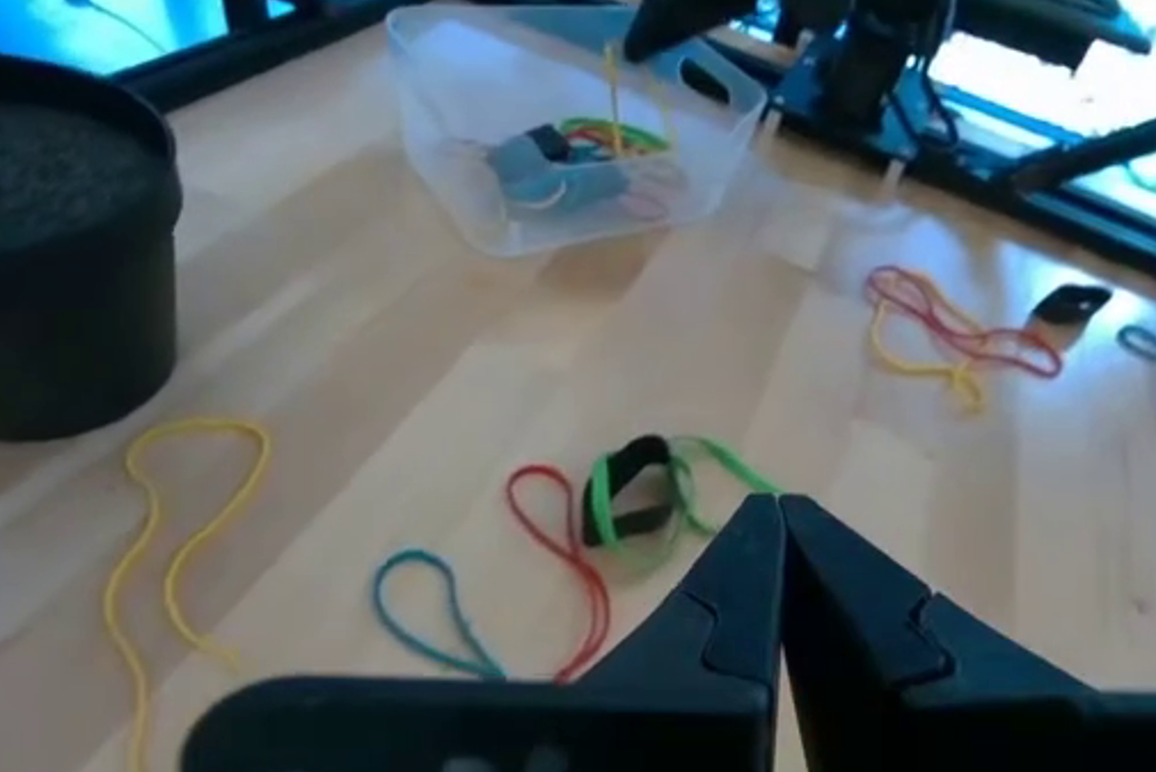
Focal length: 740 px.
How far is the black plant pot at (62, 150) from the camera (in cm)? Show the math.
Actual size ≈ 13.6 cm
Edge pixels: (65, 69), (65, 436)
Apparent size = 436 - 69 = 367 px
Depth = focal length · actual size / apparent size = 740 · 13.6 / 367 = 27.4 cm
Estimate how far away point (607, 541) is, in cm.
28.6
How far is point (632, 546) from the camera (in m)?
0.305
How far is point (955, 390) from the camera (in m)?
0.431
